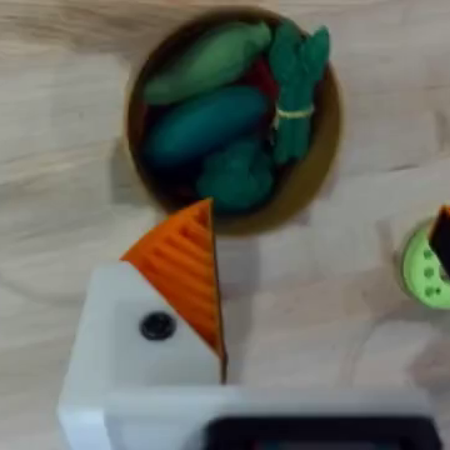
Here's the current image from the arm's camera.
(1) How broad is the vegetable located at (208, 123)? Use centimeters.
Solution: 3.6 centimeters
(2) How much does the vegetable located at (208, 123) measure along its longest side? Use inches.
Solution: 3.5 inches
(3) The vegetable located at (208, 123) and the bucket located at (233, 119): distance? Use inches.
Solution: 0.7 inches
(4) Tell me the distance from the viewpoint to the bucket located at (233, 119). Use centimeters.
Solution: 30.1 centimeters
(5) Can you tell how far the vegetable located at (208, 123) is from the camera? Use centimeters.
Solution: 29.8 centimeters
